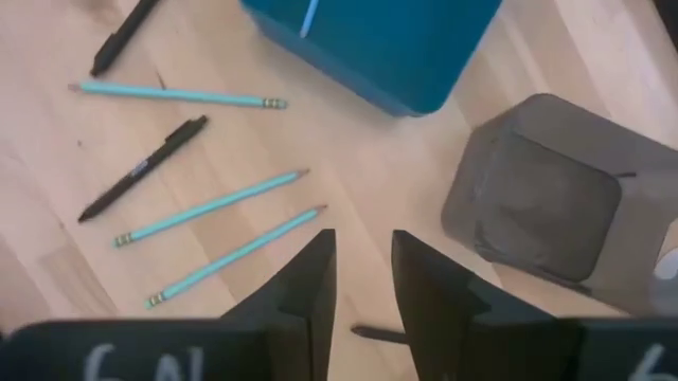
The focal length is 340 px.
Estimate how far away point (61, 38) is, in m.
0.302
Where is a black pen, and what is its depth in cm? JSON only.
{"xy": [186, 131], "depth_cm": 30.9}
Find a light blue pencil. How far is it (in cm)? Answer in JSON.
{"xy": [173, 290], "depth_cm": 31.6}
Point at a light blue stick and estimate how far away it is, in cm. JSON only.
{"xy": [97, 88], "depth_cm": 30.2}
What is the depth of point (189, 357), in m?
0.033
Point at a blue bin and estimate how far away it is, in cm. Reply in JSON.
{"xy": [392, 47], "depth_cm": 33.0}
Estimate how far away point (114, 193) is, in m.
0.305
